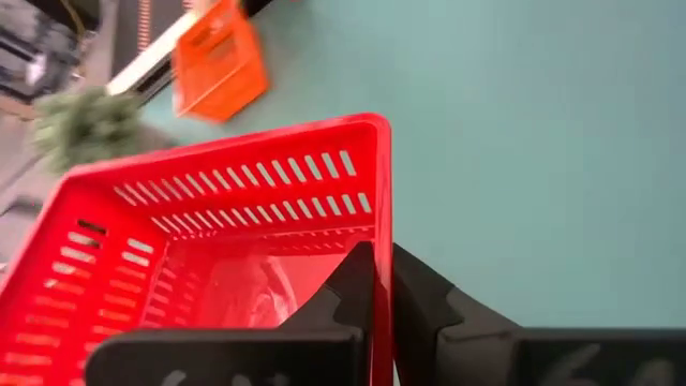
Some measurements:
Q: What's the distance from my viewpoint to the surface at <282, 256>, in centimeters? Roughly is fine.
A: It's about 18 cm away.
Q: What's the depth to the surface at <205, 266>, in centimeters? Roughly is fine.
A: Maybe 19 cm.
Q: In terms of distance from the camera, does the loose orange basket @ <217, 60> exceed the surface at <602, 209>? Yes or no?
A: Yes
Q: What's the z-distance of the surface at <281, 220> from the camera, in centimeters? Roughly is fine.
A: Looks like 17 cm.
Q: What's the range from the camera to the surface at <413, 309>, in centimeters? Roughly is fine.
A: The surface at <413, 309> sits about 7 cm away.
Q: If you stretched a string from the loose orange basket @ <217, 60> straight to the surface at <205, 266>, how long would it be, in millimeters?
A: Just about 411 mm.
